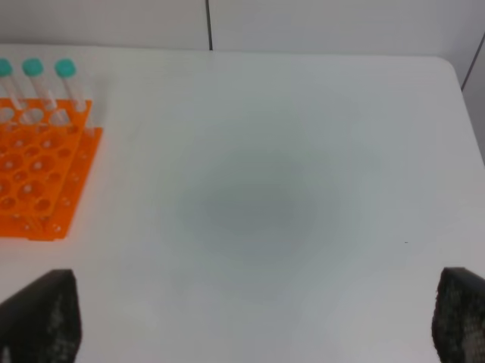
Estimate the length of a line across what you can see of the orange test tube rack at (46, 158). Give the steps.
Real span ≈ 14.9 cm
Opposite edges: (51, 111), (51, 240)
Span in pixels = 240 - 111 = 129 px
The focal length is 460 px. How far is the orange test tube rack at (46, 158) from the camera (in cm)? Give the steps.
Depth = focal length × real span / span in pixels = 460 × 14.9 / 129 = 53.1 cm
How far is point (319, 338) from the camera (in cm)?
44.0
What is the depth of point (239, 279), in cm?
47.6
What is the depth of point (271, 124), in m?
0.61
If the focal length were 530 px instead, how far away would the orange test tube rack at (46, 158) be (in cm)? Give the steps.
Depth = focal length × real span / span in pixels = 530 × 14.9 / 129 = 61.2 cm
